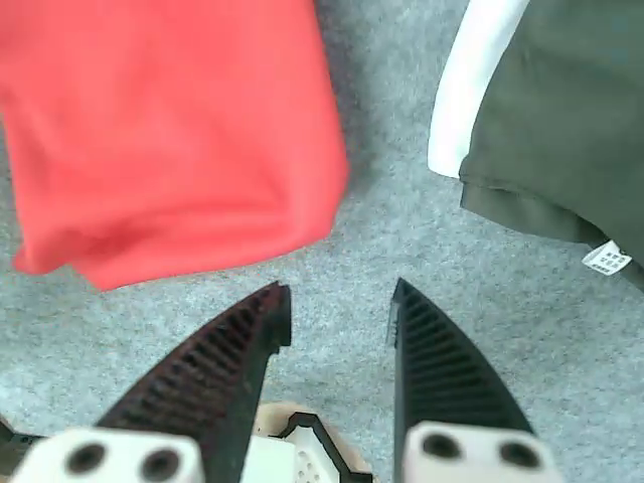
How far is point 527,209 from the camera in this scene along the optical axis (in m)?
0.163

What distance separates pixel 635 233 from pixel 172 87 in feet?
0.616

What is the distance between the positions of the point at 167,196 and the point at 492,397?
0.162 metres

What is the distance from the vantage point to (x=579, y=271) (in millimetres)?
218

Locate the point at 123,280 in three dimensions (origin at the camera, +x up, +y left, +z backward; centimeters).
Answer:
(-2.2, 9.4, -22.5)

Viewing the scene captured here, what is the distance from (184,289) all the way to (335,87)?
127 mm

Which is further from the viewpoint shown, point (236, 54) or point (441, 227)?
point (441, 227)

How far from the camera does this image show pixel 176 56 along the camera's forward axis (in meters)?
0.184

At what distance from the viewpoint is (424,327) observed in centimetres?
11.1

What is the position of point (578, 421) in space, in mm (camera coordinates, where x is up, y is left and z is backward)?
(-107, -151, -265)

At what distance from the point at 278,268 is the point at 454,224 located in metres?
0.087

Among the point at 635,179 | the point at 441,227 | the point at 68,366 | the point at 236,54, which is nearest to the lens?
the point at 635,179

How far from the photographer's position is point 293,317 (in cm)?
24.1

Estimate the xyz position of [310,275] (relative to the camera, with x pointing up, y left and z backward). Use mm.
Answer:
(-20, 3, -229)

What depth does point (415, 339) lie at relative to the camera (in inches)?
4.21

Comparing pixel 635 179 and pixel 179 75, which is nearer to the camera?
pixel 635 179

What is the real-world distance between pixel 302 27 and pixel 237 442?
142 mm

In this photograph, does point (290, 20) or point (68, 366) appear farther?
point (68, 366)

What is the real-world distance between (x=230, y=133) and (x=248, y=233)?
45 millimetres

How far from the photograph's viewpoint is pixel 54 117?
0.650 feet

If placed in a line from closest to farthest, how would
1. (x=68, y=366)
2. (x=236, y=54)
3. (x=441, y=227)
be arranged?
1. (x=236, y=54)
2. (x=441, y=227)
3. (x=68, y=366)

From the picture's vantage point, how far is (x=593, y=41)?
15.0cm

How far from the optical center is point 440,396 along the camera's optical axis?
8.9cm
